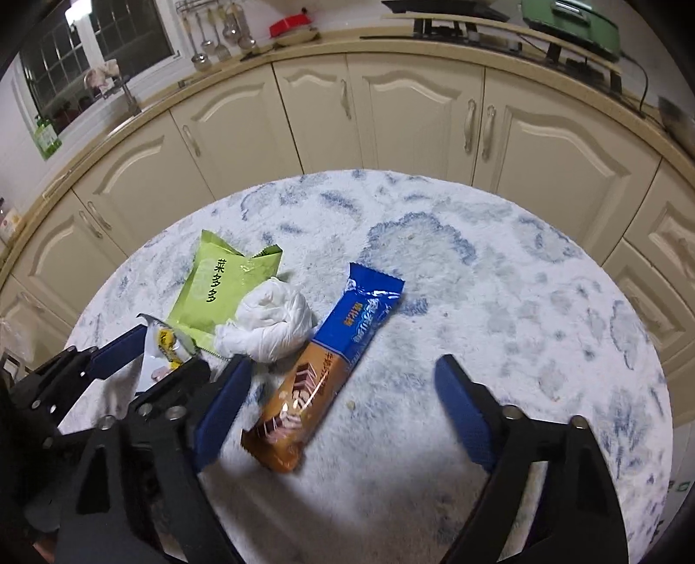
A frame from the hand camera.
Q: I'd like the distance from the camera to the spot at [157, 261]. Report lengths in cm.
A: In this image, the depth of the spot at [157, 261] is roughly 21.1 centimeters.
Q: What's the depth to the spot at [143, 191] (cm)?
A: In camera coordinates, the spot at [143, 191] has a depth of 74.9 centimeters.
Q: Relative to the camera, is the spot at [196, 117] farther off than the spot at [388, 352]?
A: Yes
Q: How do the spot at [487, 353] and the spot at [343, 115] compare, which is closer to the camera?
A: Weighing the spot at [487, 353] against the spot at [343, 115] for camera distance, the nearer is the spot at [487, 353].
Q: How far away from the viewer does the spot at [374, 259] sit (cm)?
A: In this image, the depth of the spot at [374, 259] is roughly 16.8 centimeters.
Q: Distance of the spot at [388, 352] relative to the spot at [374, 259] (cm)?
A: A straight line from the spot at [374, 259] to the spot at [388, 352] would be 6.1 centimeters long.
